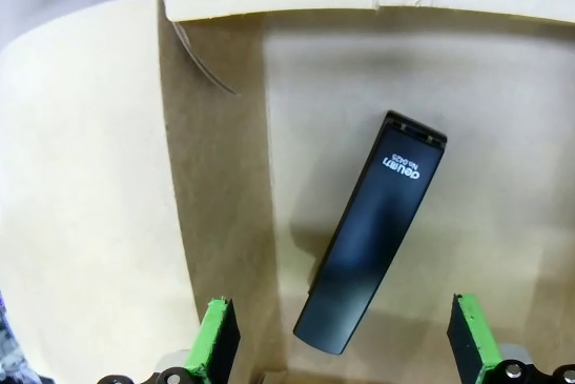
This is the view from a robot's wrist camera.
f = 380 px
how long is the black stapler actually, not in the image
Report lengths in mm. 122
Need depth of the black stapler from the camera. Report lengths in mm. 168
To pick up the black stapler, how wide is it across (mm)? 29
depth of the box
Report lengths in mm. 171
